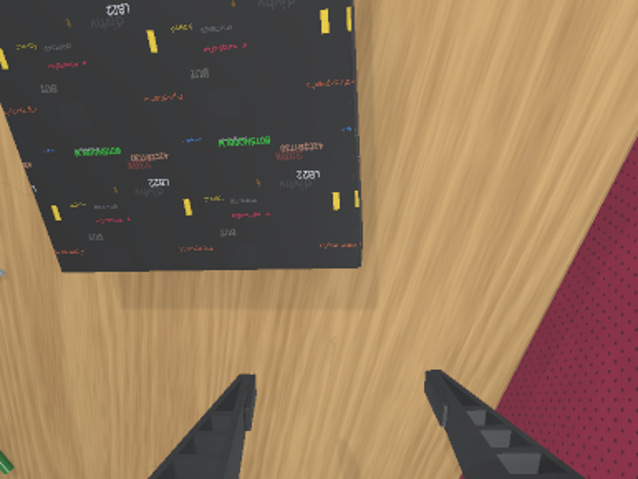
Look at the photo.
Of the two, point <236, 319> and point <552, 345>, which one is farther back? point <552, 345>
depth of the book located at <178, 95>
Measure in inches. 5.3
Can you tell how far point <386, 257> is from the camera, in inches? 6.9
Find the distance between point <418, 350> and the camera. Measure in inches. 7.6
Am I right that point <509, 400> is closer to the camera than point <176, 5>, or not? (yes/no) No
